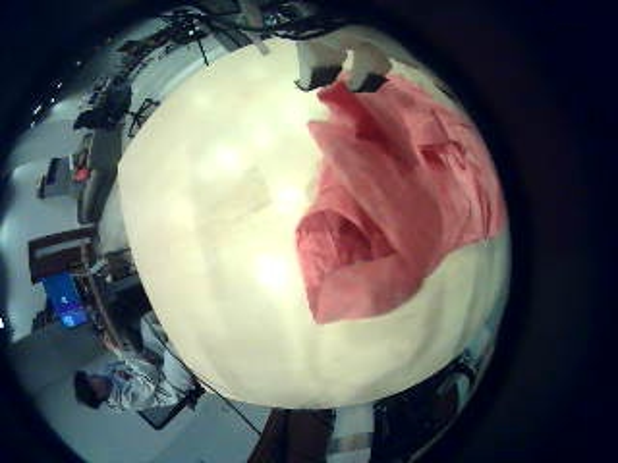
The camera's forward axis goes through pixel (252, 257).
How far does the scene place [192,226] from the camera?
20.8 cm

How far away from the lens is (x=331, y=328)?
0.160 meters

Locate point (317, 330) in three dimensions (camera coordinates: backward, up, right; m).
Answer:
(-0.168, -0.098, 0.086)

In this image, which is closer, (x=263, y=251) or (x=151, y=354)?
(x=263, y=251)

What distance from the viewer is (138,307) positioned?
1.352 metres

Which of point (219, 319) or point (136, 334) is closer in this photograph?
point (219, 319)

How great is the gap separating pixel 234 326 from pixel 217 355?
0.110 m

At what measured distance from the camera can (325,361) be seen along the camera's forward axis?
0.564 ft

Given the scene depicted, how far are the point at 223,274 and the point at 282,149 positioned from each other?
18.0cm

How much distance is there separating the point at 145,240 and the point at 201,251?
6.66 inches

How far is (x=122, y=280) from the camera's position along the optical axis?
77.6cm

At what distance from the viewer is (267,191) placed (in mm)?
156

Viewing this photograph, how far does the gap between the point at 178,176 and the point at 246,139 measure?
124 millimetres

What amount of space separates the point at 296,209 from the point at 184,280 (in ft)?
0.702

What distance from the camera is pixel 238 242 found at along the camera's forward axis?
0.184m

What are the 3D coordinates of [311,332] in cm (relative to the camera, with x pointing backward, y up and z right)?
(-17.2, -10.2, 7.9)

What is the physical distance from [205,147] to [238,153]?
5.9cm

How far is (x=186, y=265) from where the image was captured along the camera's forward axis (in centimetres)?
23.0

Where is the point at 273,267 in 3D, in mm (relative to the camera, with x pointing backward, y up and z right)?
(-173, -13, 25)

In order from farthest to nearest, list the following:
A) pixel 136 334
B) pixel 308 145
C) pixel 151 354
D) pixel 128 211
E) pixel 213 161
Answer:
1. pixel 136 334
2. pixel 151 354
3. pixel 128 211
4. pixel 213 161
5. pixel 308 145

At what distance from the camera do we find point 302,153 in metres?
0.131

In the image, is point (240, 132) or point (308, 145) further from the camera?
point (240, 132)

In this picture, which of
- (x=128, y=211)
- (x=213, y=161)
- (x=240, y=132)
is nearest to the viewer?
(x=240, y=132)
